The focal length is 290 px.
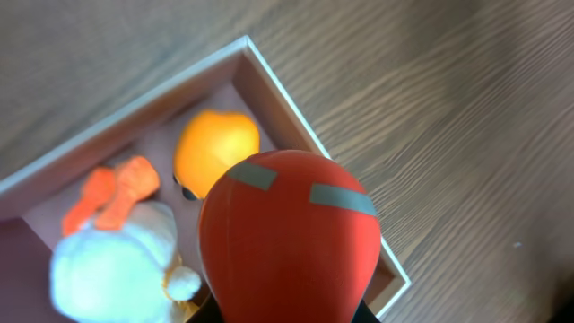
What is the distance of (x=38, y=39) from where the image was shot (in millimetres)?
216

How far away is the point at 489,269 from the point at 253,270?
1.223 ft

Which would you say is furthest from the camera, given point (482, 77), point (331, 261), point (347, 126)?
point (482, 77)

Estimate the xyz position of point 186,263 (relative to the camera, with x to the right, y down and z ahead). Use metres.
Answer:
(-0.084, 0.083, 0.241)

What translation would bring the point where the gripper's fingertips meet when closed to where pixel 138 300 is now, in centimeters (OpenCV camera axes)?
(-8.5, 4.5, 7.0)

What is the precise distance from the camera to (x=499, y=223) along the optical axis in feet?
1.110

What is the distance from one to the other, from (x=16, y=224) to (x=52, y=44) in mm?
134

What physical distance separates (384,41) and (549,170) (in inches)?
10.78

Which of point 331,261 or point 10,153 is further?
point 10,153

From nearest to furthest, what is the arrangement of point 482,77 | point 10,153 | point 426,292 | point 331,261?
1. point 331,261
2. point 10,153
3. point 426,292
4. point 482,77

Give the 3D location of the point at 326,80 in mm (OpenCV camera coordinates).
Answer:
(36, -79, 280)

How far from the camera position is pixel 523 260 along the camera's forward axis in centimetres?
34.9

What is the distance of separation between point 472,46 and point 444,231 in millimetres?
213

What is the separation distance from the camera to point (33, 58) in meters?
0.215

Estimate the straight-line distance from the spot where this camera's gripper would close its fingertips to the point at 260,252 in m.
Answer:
0.031

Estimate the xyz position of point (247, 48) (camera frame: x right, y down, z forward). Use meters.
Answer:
(-0.024, -0.067, 0.170)

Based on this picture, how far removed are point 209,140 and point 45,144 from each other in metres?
0.132

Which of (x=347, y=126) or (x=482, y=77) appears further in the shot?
(x=482, y=77)

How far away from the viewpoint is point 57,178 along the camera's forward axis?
7.08 inches

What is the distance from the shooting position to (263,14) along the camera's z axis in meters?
0.264

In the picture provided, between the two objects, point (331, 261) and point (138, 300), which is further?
point (138, 300)

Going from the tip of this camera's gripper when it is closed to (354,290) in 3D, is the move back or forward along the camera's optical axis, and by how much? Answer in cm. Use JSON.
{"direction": "back", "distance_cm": 2.8}

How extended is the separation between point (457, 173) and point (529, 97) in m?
0.147

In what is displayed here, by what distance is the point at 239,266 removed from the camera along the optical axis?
0.221 ft

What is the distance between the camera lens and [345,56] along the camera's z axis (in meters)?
0.286

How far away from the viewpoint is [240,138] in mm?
197

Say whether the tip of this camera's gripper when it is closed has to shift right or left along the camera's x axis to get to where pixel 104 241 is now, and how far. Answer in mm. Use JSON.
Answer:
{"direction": "left", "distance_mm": 103}
